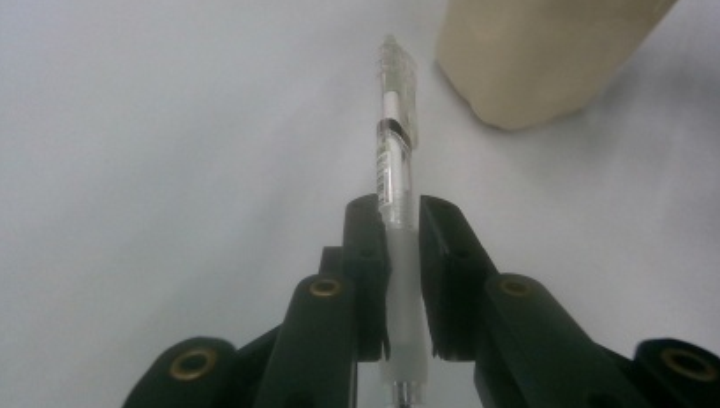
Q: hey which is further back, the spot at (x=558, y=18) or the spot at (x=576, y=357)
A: That would be the spot at (x=558, y=18).
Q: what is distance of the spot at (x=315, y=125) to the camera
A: I'd say 21.2 centimeters.
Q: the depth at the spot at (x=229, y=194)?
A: It's 18.6 centimeters away.
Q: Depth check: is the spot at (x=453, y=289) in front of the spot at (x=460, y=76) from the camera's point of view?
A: yes
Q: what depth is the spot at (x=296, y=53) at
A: Looks like 23.9 centimeters.
